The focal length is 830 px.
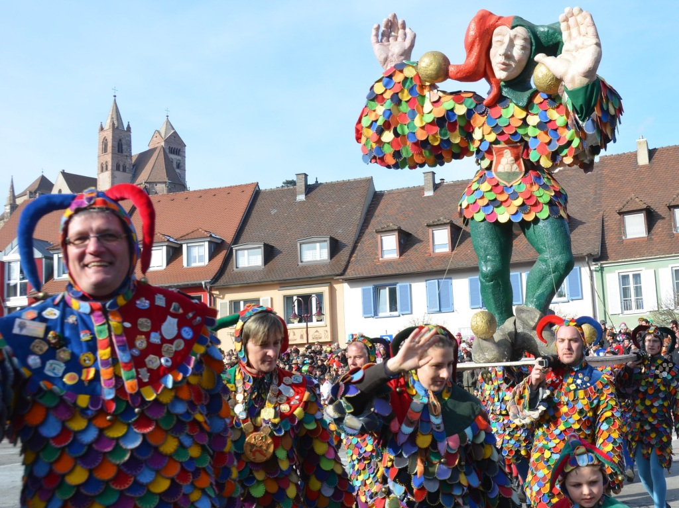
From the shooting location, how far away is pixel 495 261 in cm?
615

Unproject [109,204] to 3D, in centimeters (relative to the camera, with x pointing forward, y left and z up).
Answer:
(270, 75, 16)

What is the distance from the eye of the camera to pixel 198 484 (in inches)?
105

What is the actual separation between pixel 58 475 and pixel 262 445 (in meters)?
1.43

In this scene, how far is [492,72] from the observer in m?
6.19

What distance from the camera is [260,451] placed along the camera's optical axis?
3.81 metres

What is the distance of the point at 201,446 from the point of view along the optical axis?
274 centimetres

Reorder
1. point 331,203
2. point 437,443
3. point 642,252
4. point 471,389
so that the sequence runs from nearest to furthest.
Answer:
point 437,443, point 471,389, point 642,252, point 331,203

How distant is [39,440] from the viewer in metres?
2.50

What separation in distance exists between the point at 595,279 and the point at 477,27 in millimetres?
22647

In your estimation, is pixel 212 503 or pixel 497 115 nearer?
pixel 212 503

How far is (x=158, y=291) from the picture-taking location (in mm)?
2801

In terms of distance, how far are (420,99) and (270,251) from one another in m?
27.0

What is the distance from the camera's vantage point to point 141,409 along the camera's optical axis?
2586mm

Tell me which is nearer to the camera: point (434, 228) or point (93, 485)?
point (93, 485)

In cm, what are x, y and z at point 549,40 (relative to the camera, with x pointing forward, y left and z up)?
(603, -152, 155)

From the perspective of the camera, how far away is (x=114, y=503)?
2516 mm

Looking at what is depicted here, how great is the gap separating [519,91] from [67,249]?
4.26 m

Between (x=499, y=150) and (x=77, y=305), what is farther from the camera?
(x=499, y=150)

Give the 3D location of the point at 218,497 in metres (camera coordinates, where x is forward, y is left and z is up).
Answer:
(2.84, 0.41, -0.83)

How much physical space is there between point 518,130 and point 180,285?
28.0 m

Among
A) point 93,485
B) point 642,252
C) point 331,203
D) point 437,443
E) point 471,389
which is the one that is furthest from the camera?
point 331,203

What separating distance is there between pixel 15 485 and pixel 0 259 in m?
31.1
